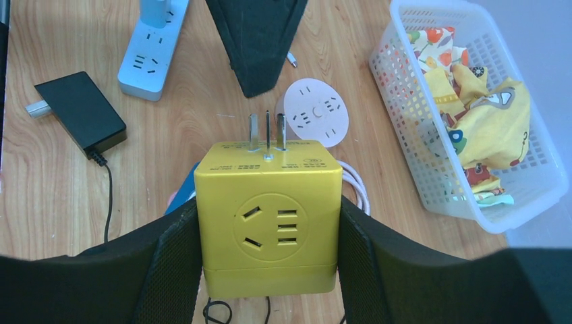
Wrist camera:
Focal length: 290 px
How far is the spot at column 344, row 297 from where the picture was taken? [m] 0.116 m
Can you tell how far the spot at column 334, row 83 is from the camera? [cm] 45.5 cm
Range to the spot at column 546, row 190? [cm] 44.8 cm
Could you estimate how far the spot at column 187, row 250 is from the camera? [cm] 10.9 cm
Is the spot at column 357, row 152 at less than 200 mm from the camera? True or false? False
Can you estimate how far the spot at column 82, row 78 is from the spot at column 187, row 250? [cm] 25.6 cm
